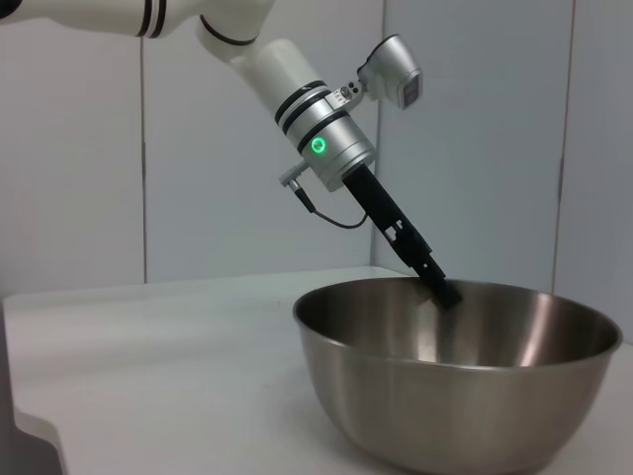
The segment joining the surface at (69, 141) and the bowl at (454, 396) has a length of 65.1 cm.
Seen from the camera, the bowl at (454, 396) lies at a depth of 33.8 cm.
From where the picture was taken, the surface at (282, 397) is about 49.5 cm away.
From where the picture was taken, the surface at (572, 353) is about 43.9 cm away.
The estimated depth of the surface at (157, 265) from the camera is 88.6 cm.
